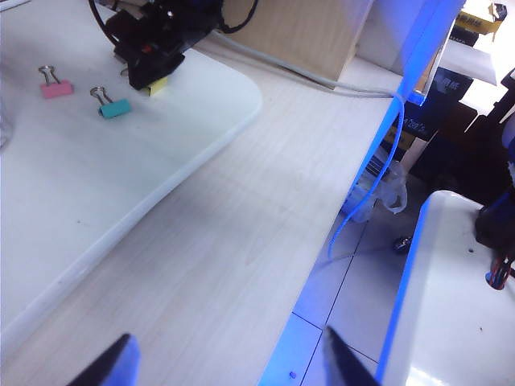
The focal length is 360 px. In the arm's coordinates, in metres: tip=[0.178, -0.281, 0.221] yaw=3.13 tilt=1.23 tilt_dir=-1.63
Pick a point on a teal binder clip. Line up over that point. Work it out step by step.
Teal binder clip: at (111, 108)
Where the gripper would land: below the picture
Offset right in the picture ≈ -0.120 m
Offset up in the picture ≈ 0.249 m
Picture right, in the arm's axes = (cos(yaw), sin(yaw)) = (cos(3.13), sin(3.13)) = (-1.000, 0.012)
Picture up, in the arm's axes = (-sin(yaw), cos(yaw)) = (-0.012, -1.000)
Move = offset right * picture right + offset up * picture up = -0.120 * (-1.000, 0.012) + 0.249 * (-0.012, -1.000) = (0.117, -0.250) m
Goal = tip + move = (0.178, -0.281) + (0.117, -0.250) = (0.295, -0.531) m
Length of the move = sqrt(0.117^2 + (-0.250)^2) = 0.276 m
Already lined up (within 0.02 m)? 0.276 >= 0.02, so no
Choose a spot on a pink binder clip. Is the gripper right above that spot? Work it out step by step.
Pink binder clip: at (59, 88)
Where the gripper would land: below the picture
Offset right in the picture ≈ -0.174 m
Offset up in the picture ≈ 0.270 m
Picture right, in the arm's axes = (cos(yaw), sin(yaw)) = (cos(3.13), sin(3.13)) = (-1.000, 0.012)
Picture up, in the arm's axes = (-sin(yaw), cos(yaw)) = (-0.012, -1.000)
Move = offset right * picture right + offset up * picture up = -0.174 * (-1.000, 0.012) + 0.270 * (-0.012, -1.000) = (0.171, -0.272) m
Goal = tip + move = (0.178, -0.281) + (0.171, -0.272) = (0.349, -0.553) m
Length of the move = sqrt(0.171^2 + (-0.272)^2) = 0.321 m
Lined up (within 0.02 m)? 0.321 >= 0.02, so no
